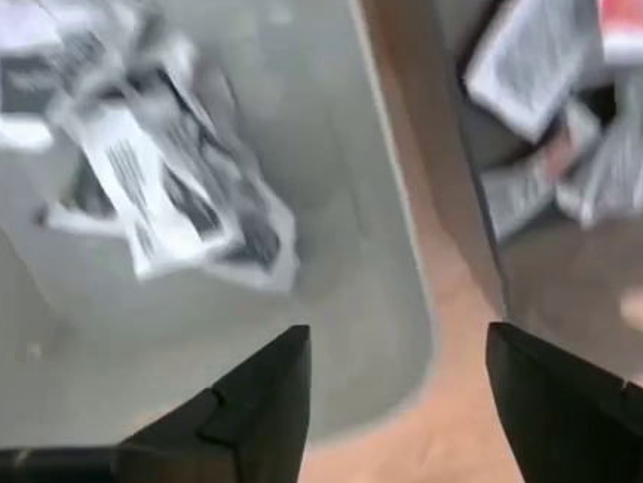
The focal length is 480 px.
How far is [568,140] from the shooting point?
164 millimetres

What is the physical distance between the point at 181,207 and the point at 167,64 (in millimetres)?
46

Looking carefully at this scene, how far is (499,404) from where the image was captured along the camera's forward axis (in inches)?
3.77

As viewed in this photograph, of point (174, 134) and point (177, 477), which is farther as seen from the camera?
point (174, 134)

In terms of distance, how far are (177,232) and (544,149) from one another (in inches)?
5.12

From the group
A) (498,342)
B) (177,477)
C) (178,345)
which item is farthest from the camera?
(178,345)

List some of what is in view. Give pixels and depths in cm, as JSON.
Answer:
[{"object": "pale tray", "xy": [303, 311], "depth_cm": 19.7}]

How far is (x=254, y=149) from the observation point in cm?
17.3

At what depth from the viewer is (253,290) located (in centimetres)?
19.1

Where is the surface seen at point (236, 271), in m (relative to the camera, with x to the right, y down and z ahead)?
(-0.031, 0.011, 0.180)

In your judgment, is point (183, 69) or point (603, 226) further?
point (603, 226)

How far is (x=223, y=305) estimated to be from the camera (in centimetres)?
19.3

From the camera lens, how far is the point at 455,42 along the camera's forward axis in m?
0.164

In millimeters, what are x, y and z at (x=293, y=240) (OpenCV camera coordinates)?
(-10, 0, 183)

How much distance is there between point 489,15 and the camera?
0.529ft

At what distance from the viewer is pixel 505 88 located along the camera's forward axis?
15.5 cm

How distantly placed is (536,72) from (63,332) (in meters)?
0.196

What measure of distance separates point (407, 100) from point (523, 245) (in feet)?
0.246
